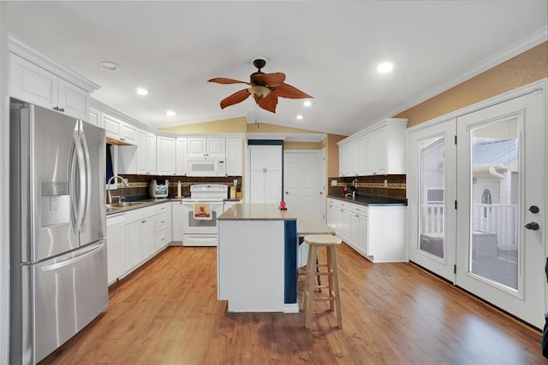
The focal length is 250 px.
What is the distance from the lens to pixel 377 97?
12.0ft

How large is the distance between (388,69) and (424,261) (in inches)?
99.5

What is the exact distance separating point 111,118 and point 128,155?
0.77 metres

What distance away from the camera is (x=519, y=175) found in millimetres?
2141

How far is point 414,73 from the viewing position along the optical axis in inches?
112

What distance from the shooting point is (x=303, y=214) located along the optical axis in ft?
9.91

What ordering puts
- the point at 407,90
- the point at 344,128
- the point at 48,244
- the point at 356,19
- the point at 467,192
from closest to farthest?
1. the point at 48,244
2. the point at 356,19
3. the point at 467,192
4. the point at 407,90
5. the point at 344,128

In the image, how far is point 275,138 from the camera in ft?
20.9

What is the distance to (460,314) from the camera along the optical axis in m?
2.27

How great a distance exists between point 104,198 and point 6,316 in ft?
3.24

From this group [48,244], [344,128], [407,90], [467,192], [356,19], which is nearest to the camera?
[48,244]

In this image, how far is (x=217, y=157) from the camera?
16.4ft

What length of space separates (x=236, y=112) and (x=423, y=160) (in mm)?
3384

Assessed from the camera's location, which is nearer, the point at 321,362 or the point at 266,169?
the point at 321,362

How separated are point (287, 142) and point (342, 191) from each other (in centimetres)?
199

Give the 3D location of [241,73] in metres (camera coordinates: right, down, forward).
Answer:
(-0.40, -1.36, 3.12)

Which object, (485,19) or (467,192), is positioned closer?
(485,19)

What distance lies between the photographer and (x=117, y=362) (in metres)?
1.68

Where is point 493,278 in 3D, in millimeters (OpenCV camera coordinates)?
(2131, 931, 2416)

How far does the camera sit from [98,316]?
2242mm

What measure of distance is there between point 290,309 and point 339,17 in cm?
257

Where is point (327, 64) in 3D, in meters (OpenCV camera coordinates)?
(0.60, -1.33, 2.81)

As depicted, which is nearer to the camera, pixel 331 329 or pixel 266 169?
pixel 331 329
